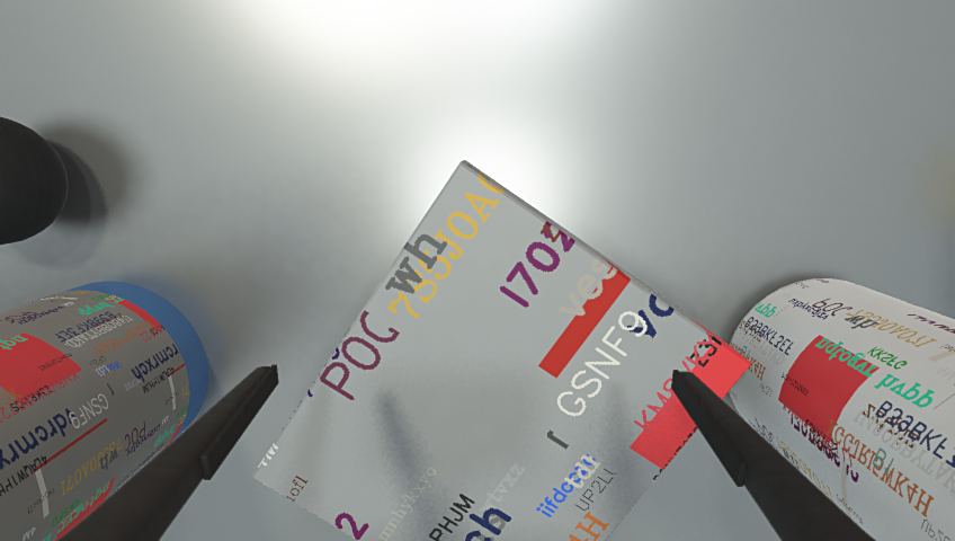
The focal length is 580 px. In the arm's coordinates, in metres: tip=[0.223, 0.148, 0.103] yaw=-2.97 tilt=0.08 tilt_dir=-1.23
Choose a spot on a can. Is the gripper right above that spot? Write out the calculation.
Can: at (857, 401)
Where the gripper would land: (478, 307)
Error right in the image ≈ 0.098 m
Error up in the image ≈ -0.014 m
Image right, in the arm's axes = (cos(yaw), sin(yaw)) = (cos(-2.97), sin(-2.97)) = (-0.985, -0.171)
Image up, in the arm's axes = (-sin(yaw), cos(yaw)) = (0.171, -0.985)
Move = error right × image right + error up × image up = 0.098 × (-0.985, -0.171) + (-0.014) × (0.171, -0.985) = (-0.099, -0.003) m
Goal = tip + move = (0.223, 0.148) + (-0.099, -0.003) = (0.124, 0.145) m
Distance to move = √((-0.099)² + (-0.003)²) = 0.099 m
Lined up (within 0.02 m)? 0.099 ≥ 0.02, so no
